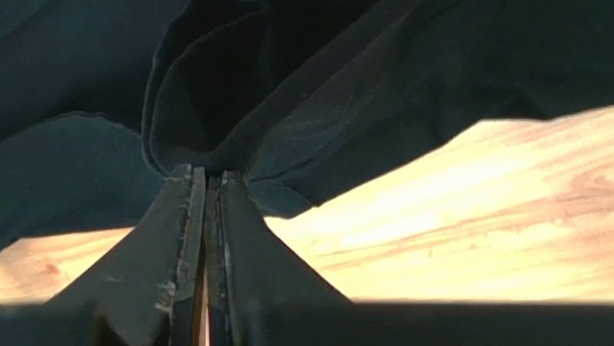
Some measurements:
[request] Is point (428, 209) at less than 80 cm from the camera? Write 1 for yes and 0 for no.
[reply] 1
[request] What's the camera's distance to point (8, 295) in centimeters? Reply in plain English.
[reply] 70.1 cm.
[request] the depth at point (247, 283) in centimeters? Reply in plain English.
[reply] Somewhere near 8.8 cm.
